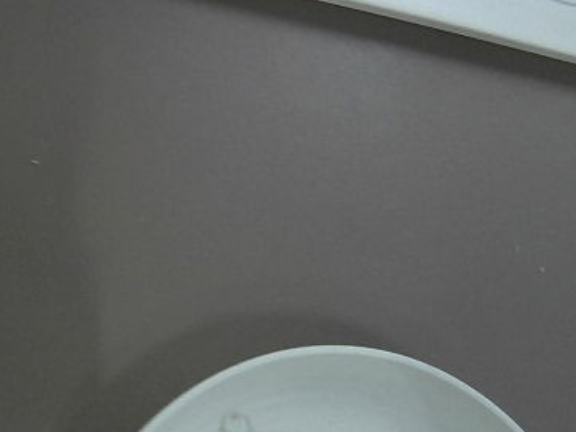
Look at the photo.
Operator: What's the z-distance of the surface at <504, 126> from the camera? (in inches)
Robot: 13.9 inches.
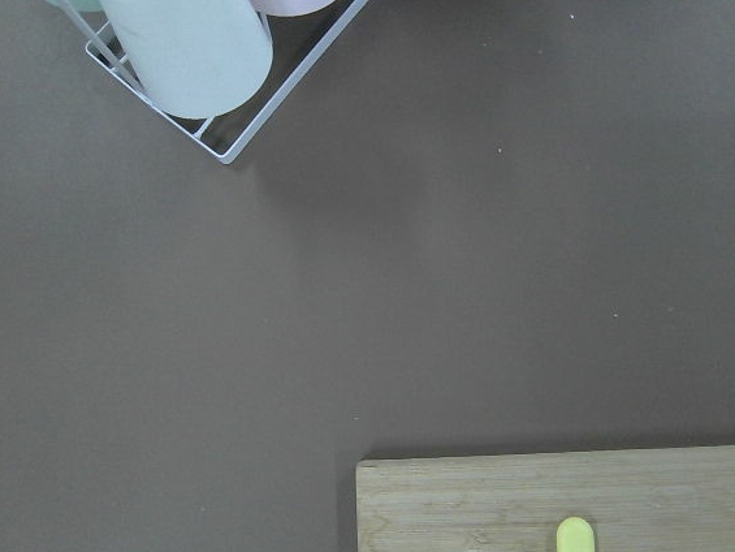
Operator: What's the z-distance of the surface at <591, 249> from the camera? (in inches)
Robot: 15.8 inches.
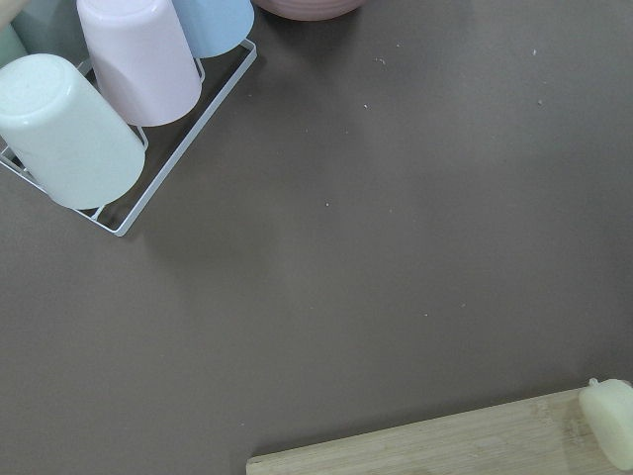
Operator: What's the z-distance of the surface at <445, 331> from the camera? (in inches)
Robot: 16.0 inches.
